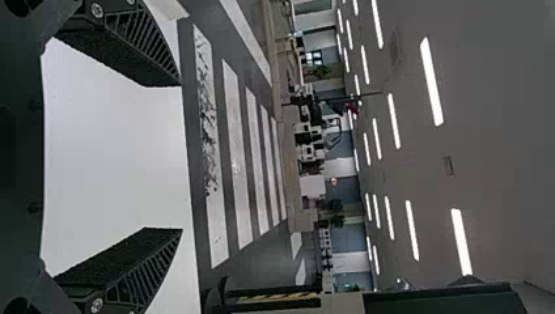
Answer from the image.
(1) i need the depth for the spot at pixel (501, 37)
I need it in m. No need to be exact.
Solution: Roughly 2.5 metres
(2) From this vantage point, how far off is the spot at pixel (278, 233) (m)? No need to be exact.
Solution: Roughly 5.3 metres
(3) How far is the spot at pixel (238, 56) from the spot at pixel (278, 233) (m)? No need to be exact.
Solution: Roughly 3.1 metres
